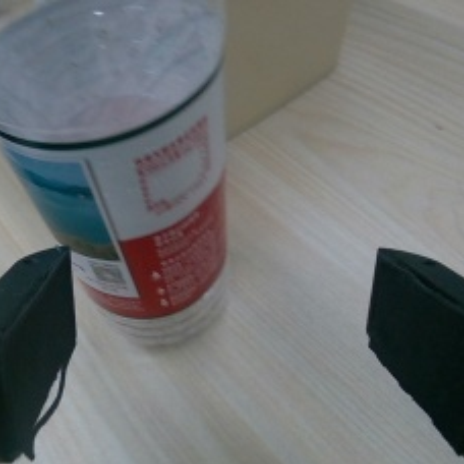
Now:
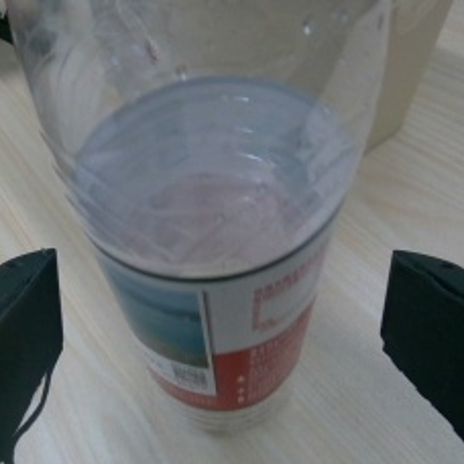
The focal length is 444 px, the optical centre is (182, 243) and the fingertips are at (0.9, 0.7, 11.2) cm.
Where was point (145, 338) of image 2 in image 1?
[60, 235]
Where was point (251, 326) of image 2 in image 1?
[145, 206]
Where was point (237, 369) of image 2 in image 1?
[147, 261]
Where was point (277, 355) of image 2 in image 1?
[187, 249]
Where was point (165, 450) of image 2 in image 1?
[108, 368]
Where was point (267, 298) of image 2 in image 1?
[151, 171]
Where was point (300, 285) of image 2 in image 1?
[186, 164]
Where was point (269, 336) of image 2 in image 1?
[170, 222]
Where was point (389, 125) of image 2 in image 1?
[321, 64]
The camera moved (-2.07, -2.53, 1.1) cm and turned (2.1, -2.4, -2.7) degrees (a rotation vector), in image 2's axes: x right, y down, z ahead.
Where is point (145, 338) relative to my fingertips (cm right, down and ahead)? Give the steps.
In image 1: (60, 235)
Lens distortion: small
Without the rotation = (60, 235) rotated by (-2.1, 2.4, 2.7) degrees = (80, 246)
Shift in y = 246 − 338 = -92 px
Pixels from centre = 246 − 243 = 3 px
Depth = (focal length × move down − pixels from centre × move ahead) / shift = (444 × (-2.53) − 3 × 1.1) / (-92) = (-1123.32 − 3.3) / (-92) = -1126.62 / (-92) = 12.2 cm
Right of the camera = (x − centre x) × depth / focal length = (145 − 182) × 12.2 / 444 = -1.0 cm
Down from the camera = (y − centre y) × depth / focal length = (338 − 243) × 12.2 / 444 = 2.6 cm
From the fingertips = (right, down, depth) − fingertips = (-1.0, 2.6, 12.2) − (0.9, 0.7, 11.2) = (-1.9, 1.9, 1.0) cm
Would closing now pinch that exact spot? no
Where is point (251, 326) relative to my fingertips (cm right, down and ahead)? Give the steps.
In image 1: (145, 206)
Lens distortion: small
Without the rotation = (145, 206) rotated by (-2.1, 2.4, 2.7) degrees = (165, 221)
Shift in y = 221 − 326 = -105 px
Pixels from centre = 221 − 243 = -22 px
Depth = (focal length × move down − pixels from centre × move ahead) / shift = (444 × (-2.53) − (-22) × 1.1) / (-105) = (-1123.32 − (-24.2)) / (-105) = -1099.12 / (-105) = 10.5 cm
Right of the camera = (x − centre x) × depth / focal length = (251 − 182) × 10.5 / 444 = 1.6 cm
Down from the camera = (y − centre y) × depth / focal length = (326 − 243) × 10.5 / 444 = 2.0 cm
From the fingertips = (right, down, depth) − fingertips = (1.6, 2.0, 10.5) − (0.9, 0.7, 11.2) = (0.7, 1.3, -0.7) cm
Would closing now pinch that exact spot? maybe
